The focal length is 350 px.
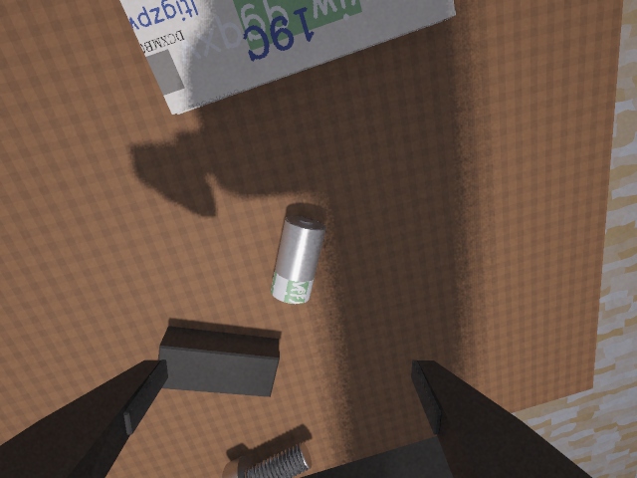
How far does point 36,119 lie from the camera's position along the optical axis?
19.0cm

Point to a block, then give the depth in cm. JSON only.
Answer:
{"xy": [219, 361], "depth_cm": 22.9}

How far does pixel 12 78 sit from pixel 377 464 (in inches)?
27.32

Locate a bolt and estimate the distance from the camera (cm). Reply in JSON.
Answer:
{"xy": [273, 466], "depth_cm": 27.0}

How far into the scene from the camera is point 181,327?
243 mm

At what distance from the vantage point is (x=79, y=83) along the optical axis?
187 millimetres

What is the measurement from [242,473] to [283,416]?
5.0 cm

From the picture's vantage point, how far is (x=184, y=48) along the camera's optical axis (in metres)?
0.177

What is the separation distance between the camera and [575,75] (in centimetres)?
22.5

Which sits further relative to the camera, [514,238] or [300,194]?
[514,238]

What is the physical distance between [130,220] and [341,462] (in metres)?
0.264

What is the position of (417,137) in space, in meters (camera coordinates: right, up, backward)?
(0.063, 0.064, -0.223)

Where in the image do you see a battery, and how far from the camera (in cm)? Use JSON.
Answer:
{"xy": [298, 259], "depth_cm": 21.1}

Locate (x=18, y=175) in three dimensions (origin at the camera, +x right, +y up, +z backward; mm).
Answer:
(-168, 35, -198)

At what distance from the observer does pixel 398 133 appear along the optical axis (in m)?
0.221

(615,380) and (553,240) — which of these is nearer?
(553,240)

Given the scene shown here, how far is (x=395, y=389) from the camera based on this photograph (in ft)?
0.952

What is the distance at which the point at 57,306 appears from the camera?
226 mm

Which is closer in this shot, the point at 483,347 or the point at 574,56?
the point at 574,56

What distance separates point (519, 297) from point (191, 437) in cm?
27.9
